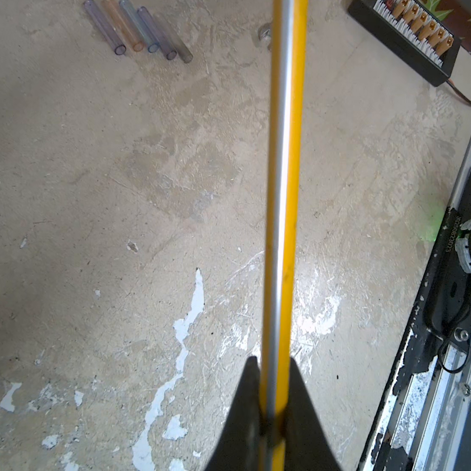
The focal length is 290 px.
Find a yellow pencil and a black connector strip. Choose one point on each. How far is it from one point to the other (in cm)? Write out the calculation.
Yellow pencil: at (287, 159), depth ≈ 6.0 cm
Black connector strip: at (404, 27), depth ≈ 33.5 cm
Gap across the image ≈ 24.7 cm
Depth gap = 33.5 - 6.0 = 27.5 cm
Total distance = √(gap across the image² + depth gap²) = √(24.7² + 27.5²) = 37.0 cm
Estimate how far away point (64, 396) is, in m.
0.193
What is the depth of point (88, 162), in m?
0.224
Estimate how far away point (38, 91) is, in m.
0.223
